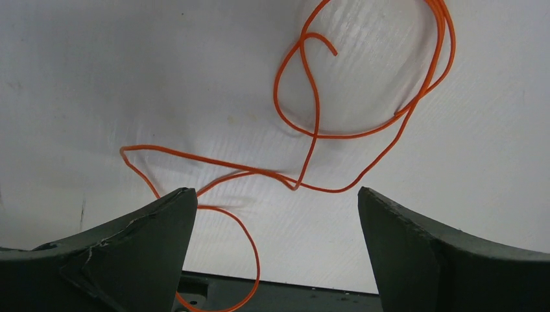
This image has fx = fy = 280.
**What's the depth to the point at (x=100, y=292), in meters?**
0.071

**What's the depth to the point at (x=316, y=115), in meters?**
0.148

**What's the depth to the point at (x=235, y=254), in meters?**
0.214

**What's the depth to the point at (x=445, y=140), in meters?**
0.170

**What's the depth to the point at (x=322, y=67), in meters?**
0.132

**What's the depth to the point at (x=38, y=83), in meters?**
0.120

